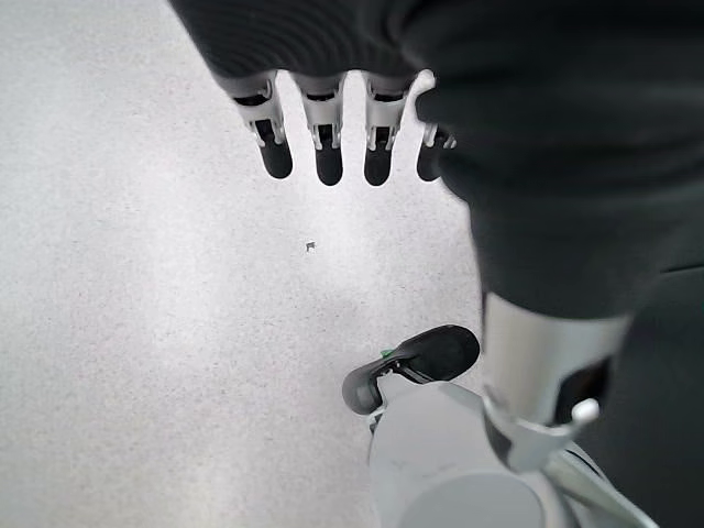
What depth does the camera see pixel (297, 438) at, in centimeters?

46.9 centimeters

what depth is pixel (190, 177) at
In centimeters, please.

53.7 centimeters

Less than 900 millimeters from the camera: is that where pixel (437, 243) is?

Yes

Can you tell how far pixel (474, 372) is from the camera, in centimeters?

49.6 centimeters

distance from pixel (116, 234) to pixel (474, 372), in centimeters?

56.6 centimeters

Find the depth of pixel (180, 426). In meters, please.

0.470 meters

